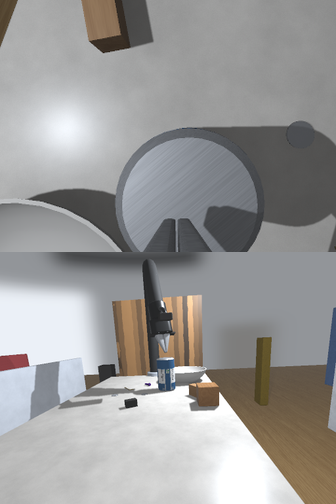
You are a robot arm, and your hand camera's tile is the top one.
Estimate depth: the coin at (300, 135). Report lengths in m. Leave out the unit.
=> 0.241
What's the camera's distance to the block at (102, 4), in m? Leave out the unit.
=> 0.219
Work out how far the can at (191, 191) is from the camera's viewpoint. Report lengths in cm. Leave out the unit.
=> 12.8
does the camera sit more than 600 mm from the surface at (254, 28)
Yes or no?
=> No
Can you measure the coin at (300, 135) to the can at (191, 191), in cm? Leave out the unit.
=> 15.2
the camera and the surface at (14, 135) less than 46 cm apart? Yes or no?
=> Yes
